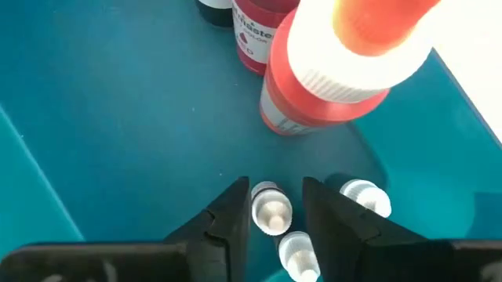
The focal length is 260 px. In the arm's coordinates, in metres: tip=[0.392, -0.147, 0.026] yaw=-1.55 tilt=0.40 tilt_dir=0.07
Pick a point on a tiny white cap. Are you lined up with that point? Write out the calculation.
Tiny white cap: at (272, 210)
Where the gripper would land: (272, 178)
Gap right in the image ~ -0.001 m
Gap up in the image ~ -0.010 m
Image right, in the arm's axes = (cos(yaw), sin(yaw)) = (cos(-1.55), sin(-1.55)) = (0.021, -1.000)
Image up, in the arm's axes = (-sin(yaw), cos(yaw)) = (1.000, 0.021)
Move = gap right * image right + gap up * image up = -0.001 * (0.021, -1.000) + (-0.010) * (1.000, 0.021) = (-0.010, 0.001) m
Target = tip + move = (0.392, -0.147) + (-0.010, 0.001) = (0.382, -0.146) m
Distance to move = sqrt((-0.010)**2 + 0.001**2) = 0.010 m
Lined up (within 0.02 m)? 0.010 < 0.02, so yes
